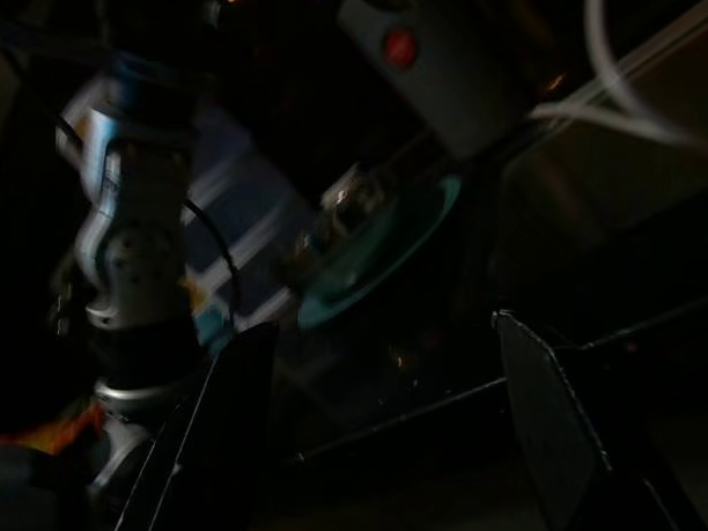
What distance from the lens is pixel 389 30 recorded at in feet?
1.821

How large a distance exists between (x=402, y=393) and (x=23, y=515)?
0.795 feet

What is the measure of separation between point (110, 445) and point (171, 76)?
235 millimetres

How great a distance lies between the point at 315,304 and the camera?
42.3 cm

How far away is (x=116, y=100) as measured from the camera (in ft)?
0.866

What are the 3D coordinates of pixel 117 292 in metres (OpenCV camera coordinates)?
(-0.143, 0.016, 0.284)

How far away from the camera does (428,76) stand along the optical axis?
1.848 ft

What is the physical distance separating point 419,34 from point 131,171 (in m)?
0.414

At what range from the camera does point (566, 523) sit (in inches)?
2.94

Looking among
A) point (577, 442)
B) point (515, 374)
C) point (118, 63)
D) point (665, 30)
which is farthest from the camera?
point (665, 30)

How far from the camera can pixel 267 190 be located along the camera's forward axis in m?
0.810

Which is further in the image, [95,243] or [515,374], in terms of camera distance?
[95,243]

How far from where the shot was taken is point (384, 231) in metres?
0.394

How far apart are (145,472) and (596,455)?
6.4 cm

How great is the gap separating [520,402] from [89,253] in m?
0.263

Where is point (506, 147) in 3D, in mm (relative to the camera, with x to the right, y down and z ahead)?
(178, -139, 558)

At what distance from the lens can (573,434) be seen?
0.073 metres

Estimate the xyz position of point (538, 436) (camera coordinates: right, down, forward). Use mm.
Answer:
(33, 30, 85)

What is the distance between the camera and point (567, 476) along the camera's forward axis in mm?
75

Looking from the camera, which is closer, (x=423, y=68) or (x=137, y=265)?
(x=137, y=265)

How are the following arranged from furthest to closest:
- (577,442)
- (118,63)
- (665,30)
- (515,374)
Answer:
(665,30) → (118,63) → (515,374) → (577,442)

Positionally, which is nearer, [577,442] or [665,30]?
[577,442]

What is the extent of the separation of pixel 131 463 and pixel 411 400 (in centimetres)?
18.8
